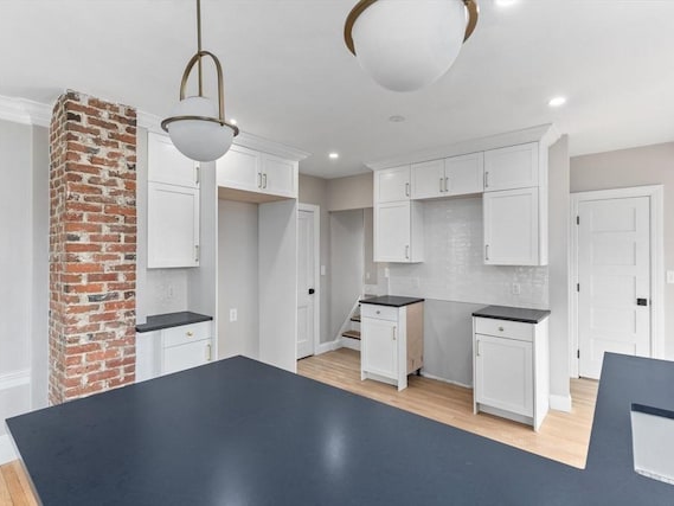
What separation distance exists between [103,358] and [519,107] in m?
3.52

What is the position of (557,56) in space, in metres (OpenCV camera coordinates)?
(1.23, -1.10, 2.04)

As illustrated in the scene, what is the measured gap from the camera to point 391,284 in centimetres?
459

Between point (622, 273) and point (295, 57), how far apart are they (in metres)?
4.00

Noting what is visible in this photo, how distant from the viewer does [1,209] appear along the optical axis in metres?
2.56

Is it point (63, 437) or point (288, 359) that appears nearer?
point (63, 437)

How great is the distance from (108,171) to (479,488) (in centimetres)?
286

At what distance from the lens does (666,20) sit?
1.73 m

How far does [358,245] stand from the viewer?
5657 mm

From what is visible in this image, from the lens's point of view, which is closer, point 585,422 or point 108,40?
point 108,40

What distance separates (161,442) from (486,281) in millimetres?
3536

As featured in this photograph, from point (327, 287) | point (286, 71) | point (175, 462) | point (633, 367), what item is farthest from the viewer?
point (327, 287)

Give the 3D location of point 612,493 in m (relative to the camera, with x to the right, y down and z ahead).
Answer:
(0.60, 0.52, 0.79)

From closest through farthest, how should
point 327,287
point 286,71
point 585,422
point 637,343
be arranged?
point 286,71
point 585,422
point 637,343
point 327,287

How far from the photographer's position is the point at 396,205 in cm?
422

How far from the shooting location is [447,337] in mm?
4152

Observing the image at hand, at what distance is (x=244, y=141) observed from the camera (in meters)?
3.34

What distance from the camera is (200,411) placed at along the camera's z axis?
1.18 meters

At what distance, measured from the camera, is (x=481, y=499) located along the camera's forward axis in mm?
758

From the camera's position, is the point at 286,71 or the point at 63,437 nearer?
the point at 63,437

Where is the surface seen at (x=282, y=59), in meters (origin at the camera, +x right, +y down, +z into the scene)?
(-0.31, -1.10, 2.07)

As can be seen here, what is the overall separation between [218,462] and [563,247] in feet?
11.4

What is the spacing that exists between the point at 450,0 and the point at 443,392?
378 cm
